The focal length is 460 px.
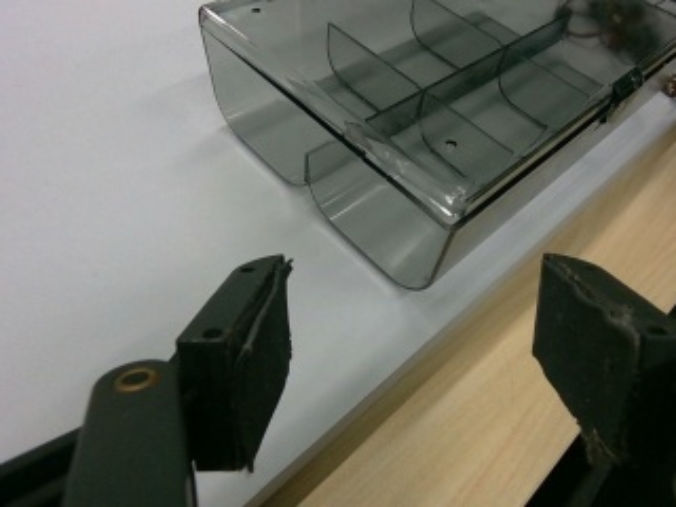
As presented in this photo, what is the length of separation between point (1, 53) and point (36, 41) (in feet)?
0.06

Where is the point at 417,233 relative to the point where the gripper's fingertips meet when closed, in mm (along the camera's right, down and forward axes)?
(4, -14, 23)

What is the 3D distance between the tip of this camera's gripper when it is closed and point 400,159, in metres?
0.04

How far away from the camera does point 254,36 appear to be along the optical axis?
0.19m

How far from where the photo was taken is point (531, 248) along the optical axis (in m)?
0.18

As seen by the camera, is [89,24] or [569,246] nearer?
[569,246]

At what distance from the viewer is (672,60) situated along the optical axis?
0.18 metres

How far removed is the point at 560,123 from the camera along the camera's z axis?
146 mm

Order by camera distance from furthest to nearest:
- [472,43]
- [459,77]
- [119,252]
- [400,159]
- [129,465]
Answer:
[472,43] > [459,77] > [119,252] > [400,159] > [129,465]

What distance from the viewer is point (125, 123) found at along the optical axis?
0.20 meters

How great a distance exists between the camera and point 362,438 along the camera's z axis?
15.3 cm

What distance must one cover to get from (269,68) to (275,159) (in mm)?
37

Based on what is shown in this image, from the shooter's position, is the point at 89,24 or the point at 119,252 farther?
the point at 89,24

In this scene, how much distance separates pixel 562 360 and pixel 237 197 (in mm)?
137

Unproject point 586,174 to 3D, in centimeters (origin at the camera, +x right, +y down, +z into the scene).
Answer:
(11.7, -3.7, 20.6)

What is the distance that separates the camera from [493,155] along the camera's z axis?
203 mm

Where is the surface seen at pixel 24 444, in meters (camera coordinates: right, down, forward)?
(-0.083, 0.051, 0.129)

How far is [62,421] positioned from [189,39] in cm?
19.4

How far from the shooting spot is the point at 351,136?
0.14 m

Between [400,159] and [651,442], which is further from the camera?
[400,159]

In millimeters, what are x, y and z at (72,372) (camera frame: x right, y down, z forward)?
(-78, 35, 141)

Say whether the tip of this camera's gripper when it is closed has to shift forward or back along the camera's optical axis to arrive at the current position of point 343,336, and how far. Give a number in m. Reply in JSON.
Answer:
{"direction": "forward", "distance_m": 0.041}

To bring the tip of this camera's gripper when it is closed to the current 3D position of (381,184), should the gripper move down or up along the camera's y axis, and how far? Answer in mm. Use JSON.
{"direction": "up", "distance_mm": 28}

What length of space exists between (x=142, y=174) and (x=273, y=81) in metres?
0.07

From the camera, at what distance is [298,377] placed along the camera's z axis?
14.5 centimetres

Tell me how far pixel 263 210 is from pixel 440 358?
0.09 meters

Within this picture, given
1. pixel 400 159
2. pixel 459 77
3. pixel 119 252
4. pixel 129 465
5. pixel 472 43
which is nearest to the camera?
pixel 129 465
